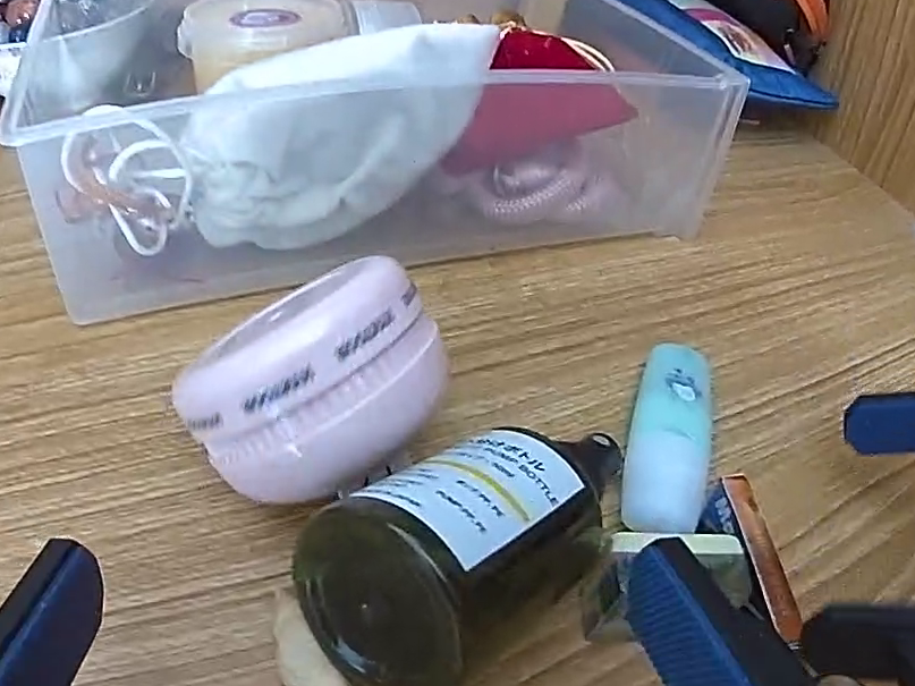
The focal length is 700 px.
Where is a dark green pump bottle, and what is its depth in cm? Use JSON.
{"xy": [414, 572], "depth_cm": 10.8}
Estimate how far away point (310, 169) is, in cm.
20.3
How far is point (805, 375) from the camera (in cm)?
22.0
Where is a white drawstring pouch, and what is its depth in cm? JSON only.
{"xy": [288, 172], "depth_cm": 20.2}
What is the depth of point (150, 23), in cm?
29.1
